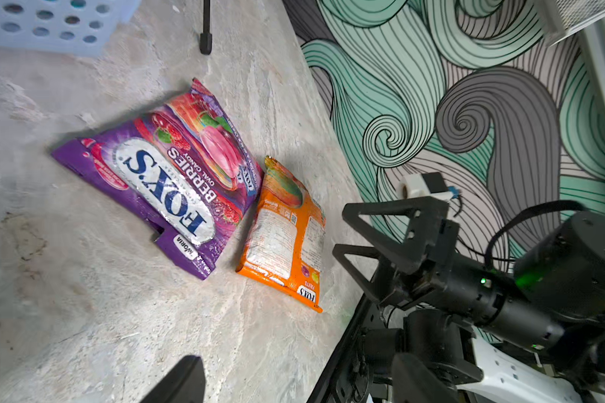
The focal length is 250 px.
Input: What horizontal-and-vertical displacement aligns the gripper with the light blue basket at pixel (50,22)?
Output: I'd say 6.3 inches to the left and 4.8 inches up.
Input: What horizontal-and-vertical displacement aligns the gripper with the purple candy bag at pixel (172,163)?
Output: I'd say 4.2 inches to the left and 1.3 inches up.
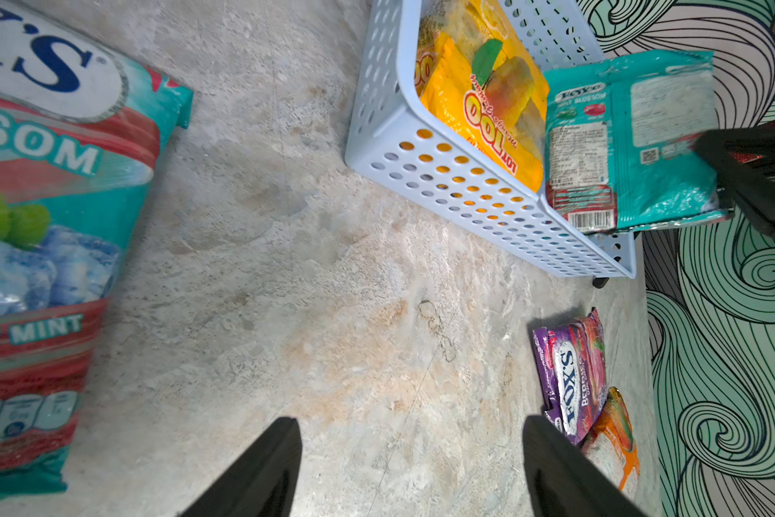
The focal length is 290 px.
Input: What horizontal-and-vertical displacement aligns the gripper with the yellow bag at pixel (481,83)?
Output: I'd say 2.2 inches to the right and 4.1 inches up.
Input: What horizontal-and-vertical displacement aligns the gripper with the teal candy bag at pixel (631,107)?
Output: I'd say 8.5 inches to the right and 3.5 inches up.
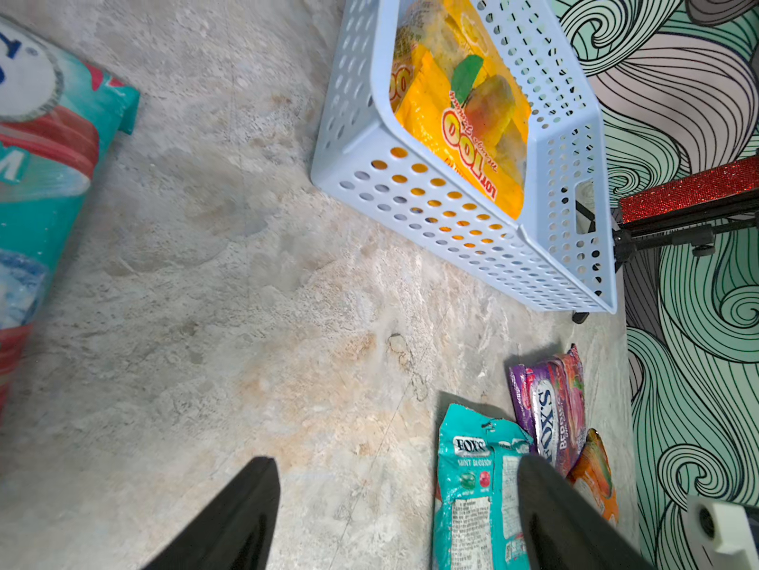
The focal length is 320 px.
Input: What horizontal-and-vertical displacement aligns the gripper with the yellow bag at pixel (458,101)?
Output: I'd say 1.7 inches to the right and 3.8 inches up.
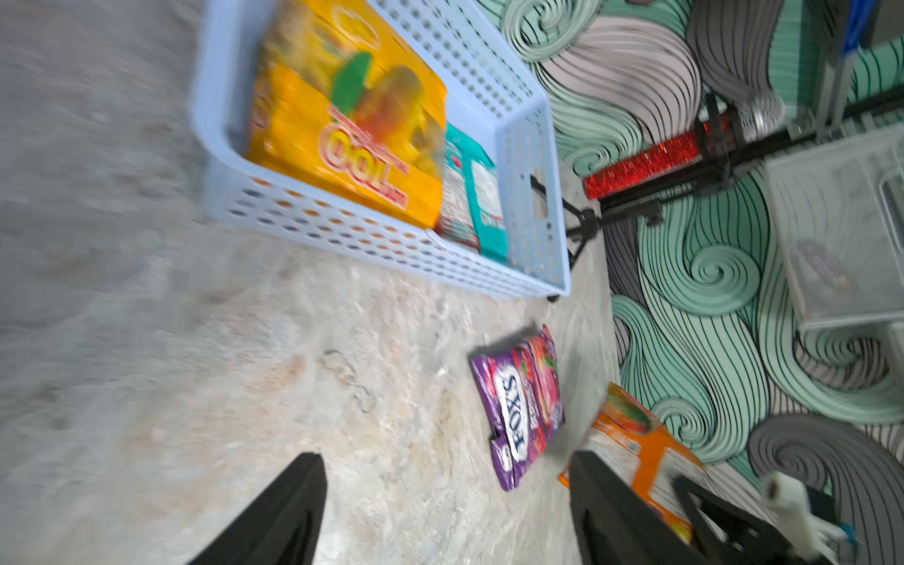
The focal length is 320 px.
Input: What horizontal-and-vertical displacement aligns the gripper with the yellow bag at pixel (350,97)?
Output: I'd say 2.5 inches to the left and 3.9 inches up.
